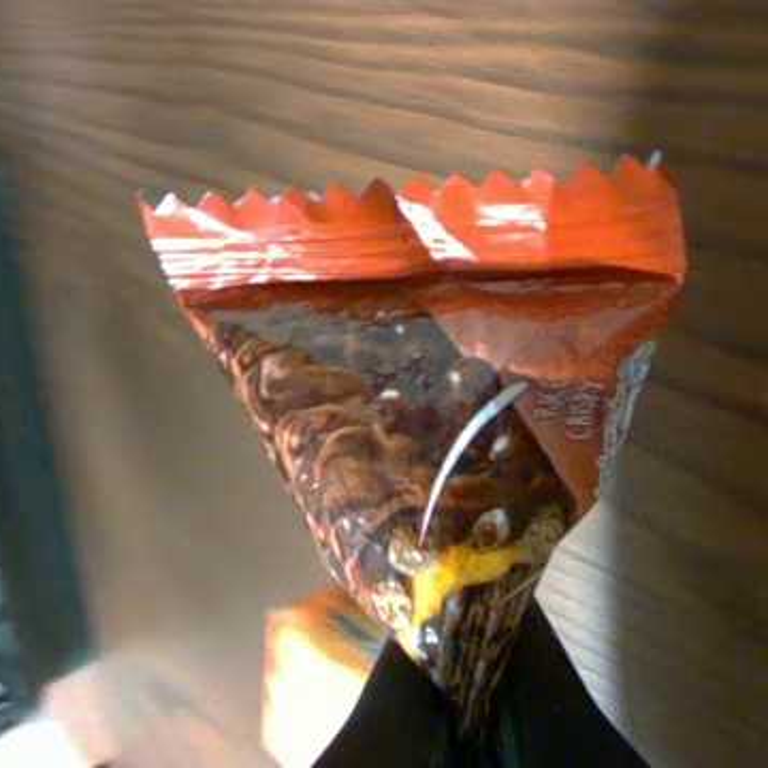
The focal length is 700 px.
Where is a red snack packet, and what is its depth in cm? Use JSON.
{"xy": [427, 323], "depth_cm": 7.9}
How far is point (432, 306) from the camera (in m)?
0.080
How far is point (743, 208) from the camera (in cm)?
10.0
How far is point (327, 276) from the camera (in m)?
0.085
